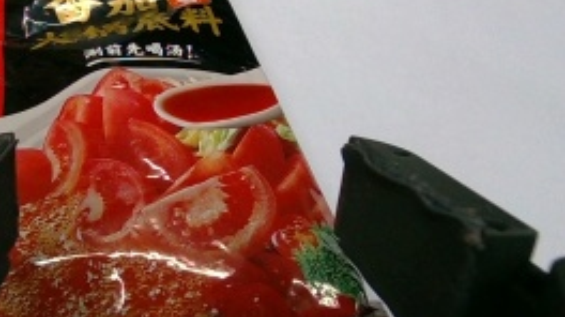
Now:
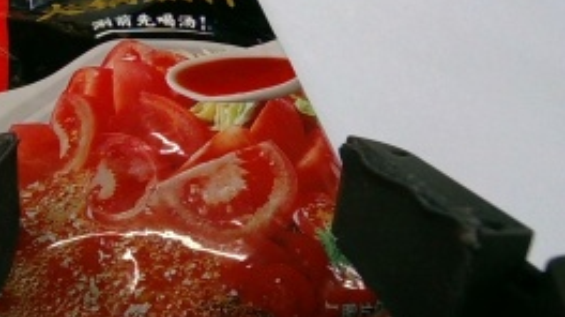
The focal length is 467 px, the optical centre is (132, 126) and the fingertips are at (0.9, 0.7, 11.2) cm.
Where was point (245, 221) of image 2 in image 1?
[226, 242]
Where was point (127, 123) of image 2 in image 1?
[116, 148]
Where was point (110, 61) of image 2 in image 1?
[100, 88]
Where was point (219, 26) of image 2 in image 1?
[205, 55]
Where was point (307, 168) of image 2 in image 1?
[285, 191]
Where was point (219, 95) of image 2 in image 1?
[204, 121]
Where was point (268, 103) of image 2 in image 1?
[250, 129]
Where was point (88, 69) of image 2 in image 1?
[80, 97]
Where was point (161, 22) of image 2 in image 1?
[150, 51]
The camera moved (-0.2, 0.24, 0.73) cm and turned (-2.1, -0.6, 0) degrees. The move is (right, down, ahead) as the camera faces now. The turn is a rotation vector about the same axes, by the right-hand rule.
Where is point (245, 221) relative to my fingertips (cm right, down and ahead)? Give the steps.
Same point in image 1: (226, 242)
Lens distortion: small
With the camera's turn undone = (226, 242) rotated by (2.1, 0.6, 0) degrees = (230, 224)
Shift in x = 230 - 245 = -15 px
Pixels from centre = 230 - 132 = 98 px
Depth = (focal length × move right - pixels from centre × move ahead) / shift = (467 × (-0.2) - 98 × 0.73) / (-15) = (-93.4 - 71.54) / (-15) = -164.94 / (-15) = 11.0 cm
Right of the camera = (x - centre x) × depth / focal length = (245 - 132) × 11.0 / 467 = 2.7 cm
Down from the camera = (y - centre y) × depth / focal length = (221 - 126) × 11.0 / 467 = 2.2 cm
Offset = (right, down, depth) - fingertips = (2.7, 2.2, 11.0) - (0.9, 0.7, 11.2) = (1.8, 1.5, -0.2) cm
Between the fingers? maybe
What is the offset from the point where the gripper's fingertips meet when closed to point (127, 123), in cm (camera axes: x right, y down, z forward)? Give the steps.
Same point in image 1: (116, 148)
Lens distortion: small
With the camera's turn undone = (116, 148) rotated by (2.1, 0.6, 0) degrees = (121, 131)
Shift in y = 131 - 123 = 8 px, too small to triangulate
Estimated depth ≈ 12.8 cm
Right of the camera = (x - centre x) × depth / focal length = (127 - 132) × 12.8 / 467 = -0.1 cm
Down from the camera = (y - centre y) × depth / focal length = (123 - 126) × 12.8 / 467 = -0.1 cm
Offset = (right, down, depth) - fingertips = (-0.1, -0.1, 12.8) - (0.9, 0.7, 11.2) = (-1.0, -0.8, 1.6) cm
Between the fingers? no
